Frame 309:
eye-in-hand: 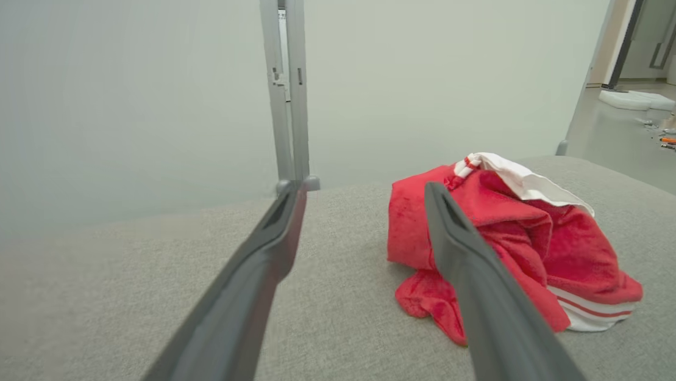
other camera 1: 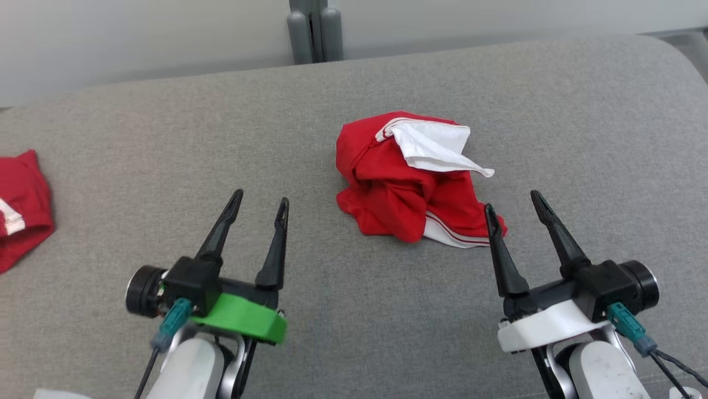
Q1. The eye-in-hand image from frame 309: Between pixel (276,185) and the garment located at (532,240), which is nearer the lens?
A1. the garment located at (532,240)

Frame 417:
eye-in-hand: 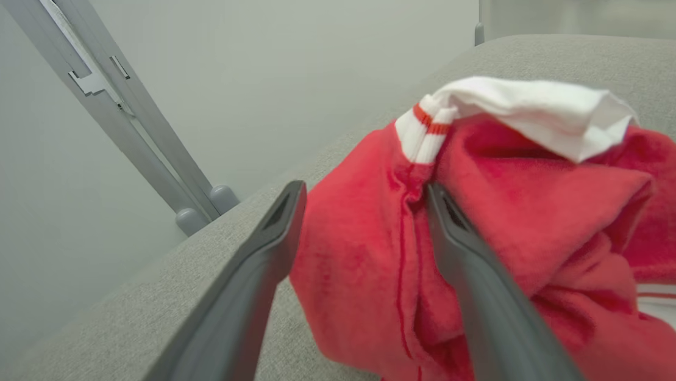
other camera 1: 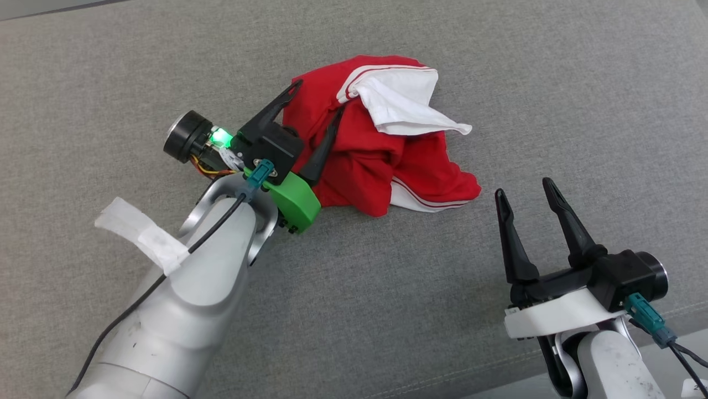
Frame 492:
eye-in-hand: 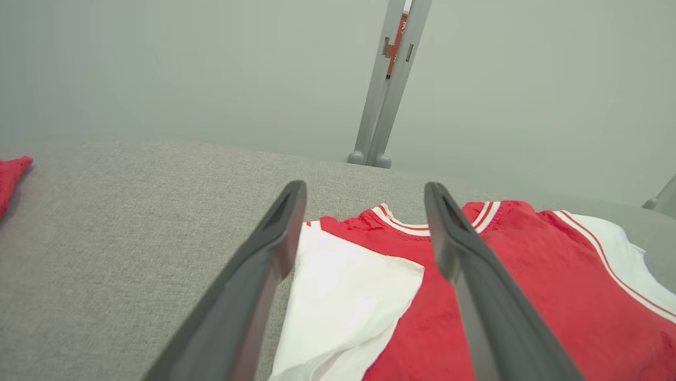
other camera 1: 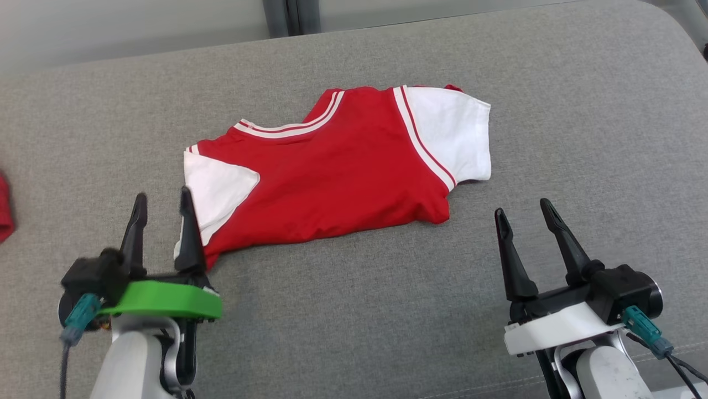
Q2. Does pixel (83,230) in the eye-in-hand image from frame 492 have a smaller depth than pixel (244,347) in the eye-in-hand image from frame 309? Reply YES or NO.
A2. NO

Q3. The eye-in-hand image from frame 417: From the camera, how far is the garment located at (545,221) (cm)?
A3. 8.0 cm

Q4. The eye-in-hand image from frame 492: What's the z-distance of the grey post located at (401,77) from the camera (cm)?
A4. 62.8 cm

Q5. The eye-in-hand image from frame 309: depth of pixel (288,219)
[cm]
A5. 9.0 cm

